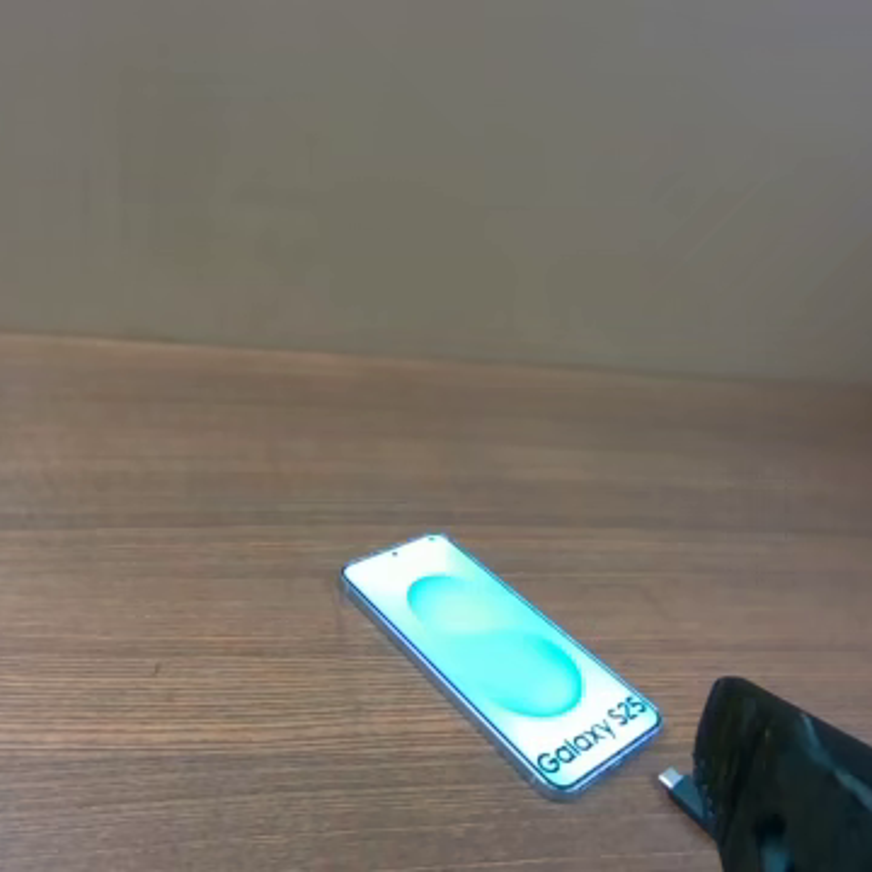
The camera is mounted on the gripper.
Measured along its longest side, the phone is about 0.144 metres.
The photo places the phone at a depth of 0.327 metres.
